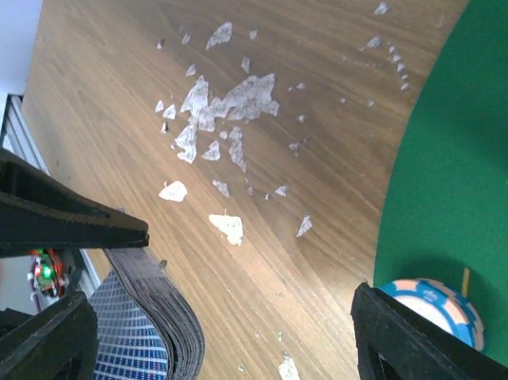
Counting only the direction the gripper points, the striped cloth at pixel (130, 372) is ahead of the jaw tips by 12 mm.
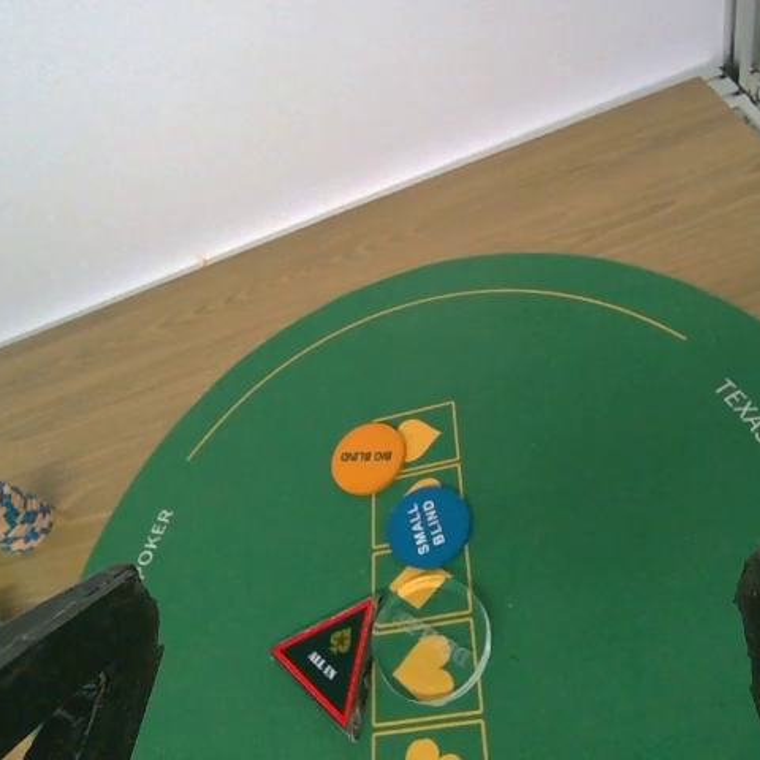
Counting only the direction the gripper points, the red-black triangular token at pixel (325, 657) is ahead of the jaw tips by 148 mm.
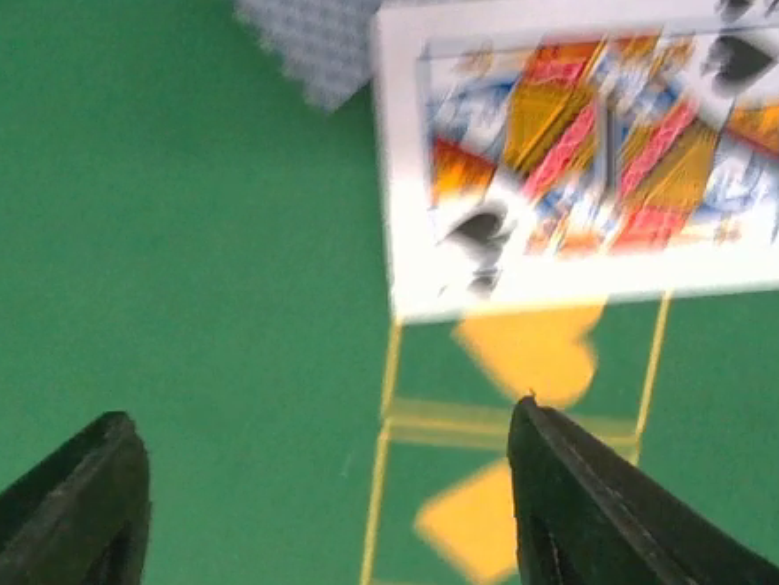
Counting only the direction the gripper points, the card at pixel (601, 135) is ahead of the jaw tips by 53 mm.
